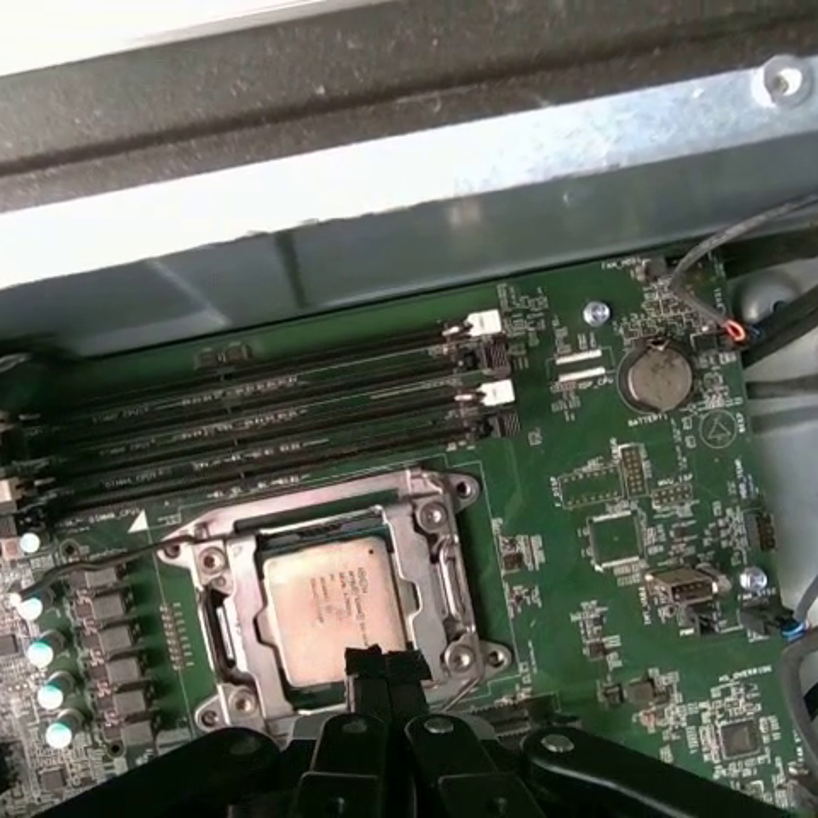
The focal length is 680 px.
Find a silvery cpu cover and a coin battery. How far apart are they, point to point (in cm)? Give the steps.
Silvery cpu cover: pixel (442, 571), depth ≈ 20.8 cm
Coin battery: pixel (655, 377), depth ≈ 20.8 cm
Difference across the image ≈ 8.9 cm
Depth difference = 20.8 - 20.8 = 0.0 cm
Total distance = sqrt(difference across the image^2 + depth difference^2) = sqrt(8.9^2 + 0.0^2) = 8.9 cm
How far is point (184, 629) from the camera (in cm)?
21.3
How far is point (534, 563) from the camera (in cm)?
21.5
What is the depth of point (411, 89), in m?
0.062
